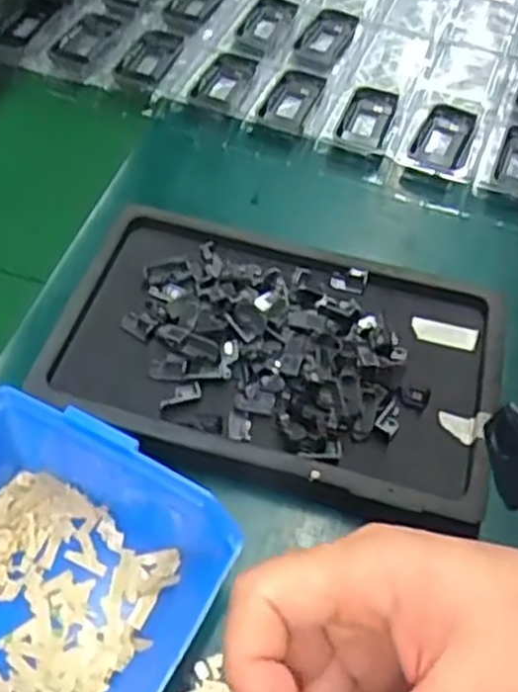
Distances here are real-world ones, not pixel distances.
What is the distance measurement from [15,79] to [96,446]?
0.370 m

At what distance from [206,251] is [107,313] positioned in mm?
73

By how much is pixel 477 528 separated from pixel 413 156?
0.284m

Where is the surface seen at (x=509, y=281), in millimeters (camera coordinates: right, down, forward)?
(161, -42, 498)

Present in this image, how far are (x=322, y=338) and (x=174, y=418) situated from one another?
0.098 m

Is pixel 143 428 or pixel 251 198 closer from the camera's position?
pixel 143 428

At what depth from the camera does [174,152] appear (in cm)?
57.0

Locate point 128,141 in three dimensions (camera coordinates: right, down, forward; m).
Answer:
(-0.099, -0.154, 0.575)

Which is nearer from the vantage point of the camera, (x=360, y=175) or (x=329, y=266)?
(x=329, y=266)

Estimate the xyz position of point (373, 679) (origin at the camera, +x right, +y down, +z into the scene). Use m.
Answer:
(0.034, 0.099, 0.240)

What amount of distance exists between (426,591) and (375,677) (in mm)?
46

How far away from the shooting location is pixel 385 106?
59.5 centimetres

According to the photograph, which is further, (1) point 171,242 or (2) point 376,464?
(1) point 171,242

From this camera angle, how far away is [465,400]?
437mm

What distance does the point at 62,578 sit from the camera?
37.4cm

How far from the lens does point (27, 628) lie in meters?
0.362

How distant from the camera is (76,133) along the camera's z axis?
23.06 inches

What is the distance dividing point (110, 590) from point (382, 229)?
29.3 centimetres

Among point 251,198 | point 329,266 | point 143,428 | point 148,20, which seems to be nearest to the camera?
point 143,428

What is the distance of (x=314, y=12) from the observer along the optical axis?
667mm

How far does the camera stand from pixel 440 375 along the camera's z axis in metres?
0.445

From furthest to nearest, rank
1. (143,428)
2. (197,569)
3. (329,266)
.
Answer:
(329,266)
(143,428)
(197,569)

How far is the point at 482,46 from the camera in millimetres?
659
